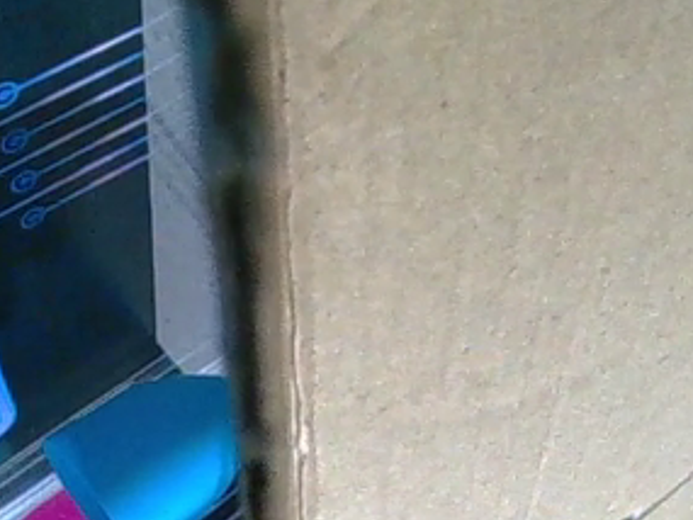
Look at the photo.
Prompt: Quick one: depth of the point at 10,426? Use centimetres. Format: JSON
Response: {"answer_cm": 75.8}

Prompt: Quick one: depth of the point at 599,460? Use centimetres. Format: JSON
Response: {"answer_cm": 16.1}

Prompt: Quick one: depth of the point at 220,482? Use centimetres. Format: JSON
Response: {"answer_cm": 47.7}

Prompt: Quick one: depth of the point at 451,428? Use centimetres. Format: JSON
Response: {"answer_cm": 12.0}

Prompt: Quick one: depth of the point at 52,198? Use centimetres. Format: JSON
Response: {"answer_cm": 58.0}

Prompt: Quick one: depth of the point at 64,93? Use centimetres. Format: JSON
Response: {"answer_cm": 52.0}

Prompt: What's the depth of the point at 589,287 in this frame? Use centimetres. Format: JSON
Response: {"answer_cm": 12.4}

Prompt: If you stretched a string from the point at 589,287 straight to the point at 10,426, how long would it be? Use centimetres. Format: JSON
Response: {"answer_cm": 71.8}

